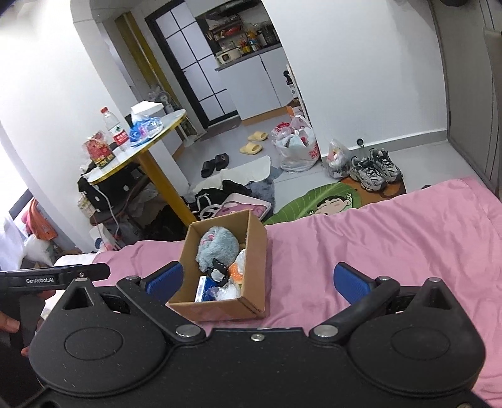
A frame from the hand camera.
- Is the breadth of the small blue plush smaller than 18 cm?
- Yes.
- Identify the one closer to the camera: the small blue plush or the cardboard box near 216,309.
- The cardboard box, by the look of it.
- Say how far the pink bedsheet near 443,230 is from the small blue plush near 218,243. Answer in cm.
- Best guess: 44.6 cm.
